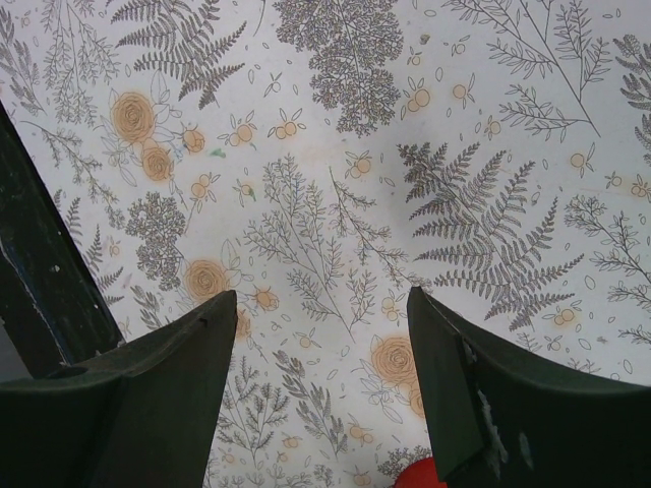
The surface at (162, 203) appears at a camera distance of 13 in.
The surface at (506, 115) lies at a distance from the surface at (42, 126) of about 15 in.
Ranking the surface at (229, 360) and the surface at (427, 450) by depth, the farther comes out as the surface at (427, 450).
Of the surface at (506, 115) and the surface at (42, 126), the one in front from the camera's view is the surface at (506, 115).
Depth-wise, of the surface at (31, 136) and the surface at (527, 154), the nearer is the surface at (527, 154).
